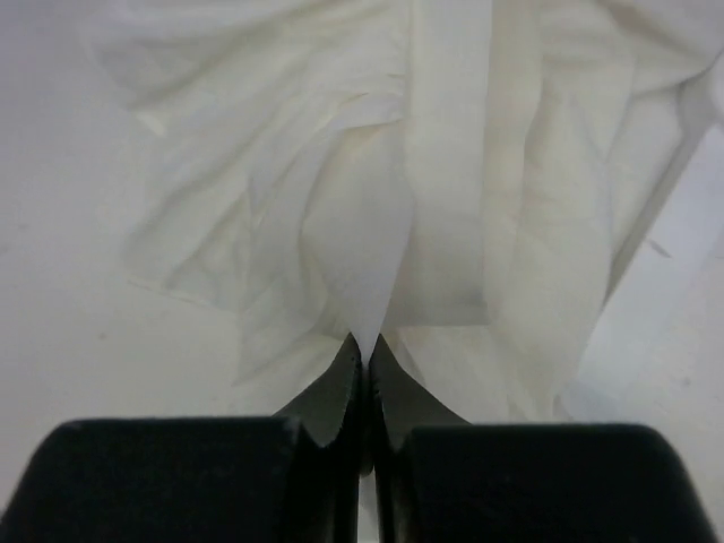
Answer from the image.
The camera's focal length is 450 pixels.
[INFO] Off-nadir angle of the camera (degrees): 11 deg
